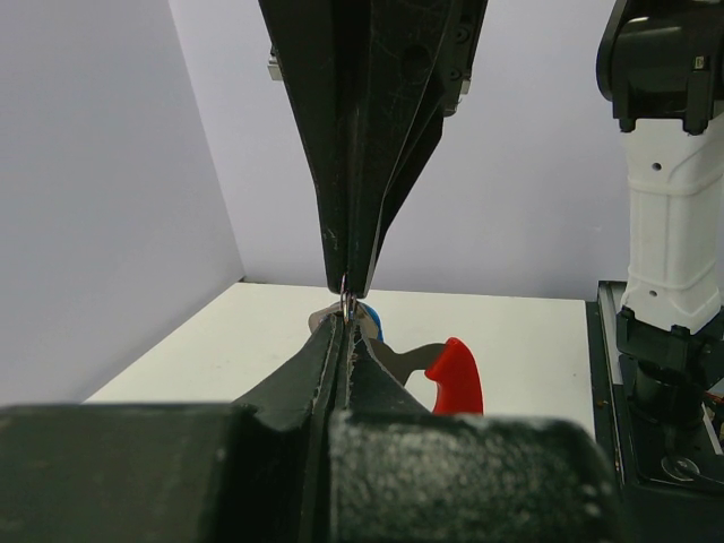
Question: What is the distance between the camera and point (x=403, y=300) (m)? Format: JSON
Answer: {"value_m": 0.808}

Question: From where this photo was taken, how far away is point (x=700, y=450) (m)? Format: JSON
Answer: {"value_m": 0.435}

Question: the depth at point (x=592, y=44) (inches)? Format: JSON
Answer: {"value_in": 23.9}

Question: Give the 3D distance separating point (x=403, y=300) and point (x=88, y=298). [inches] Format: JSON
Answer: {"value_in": 20.4}

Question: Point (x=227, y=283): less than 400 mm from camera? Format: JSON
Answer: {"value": false}

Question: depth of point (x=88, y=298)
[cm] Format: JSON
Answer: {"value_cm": 69.4}

